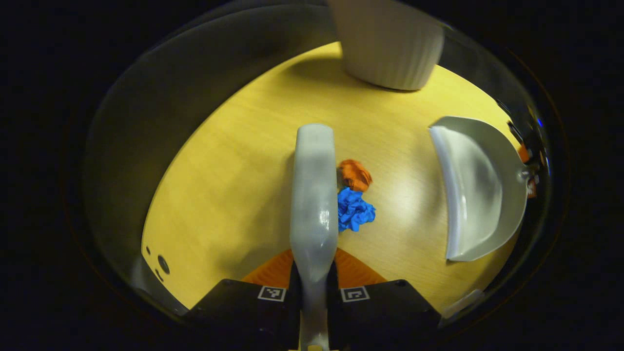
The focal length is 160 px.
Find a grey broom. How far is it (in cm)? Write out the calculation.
Position in the image: (314, 194)
Edge pixels: (289, 237), (338, 237)
Size in the image = 338 - 289 = 49 px
Real size: about 3.5 cm
Depth = focal length * real size / size in the image = 160 * 3.5 / 49 = 11.4 cm
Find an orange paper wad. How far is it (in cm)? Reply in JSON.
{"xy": [356, 174], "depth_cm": 15.9}
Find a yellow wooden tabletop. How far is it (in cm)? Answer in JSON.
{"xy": [234, 170], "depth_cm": 20.3}
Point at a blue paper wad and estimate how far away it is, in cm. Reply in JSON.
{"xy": [355, 211], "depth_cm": 13.9}
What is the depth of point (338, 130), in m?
0.201
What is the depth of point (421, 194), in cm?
15.5
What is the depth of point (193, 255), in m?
0.164
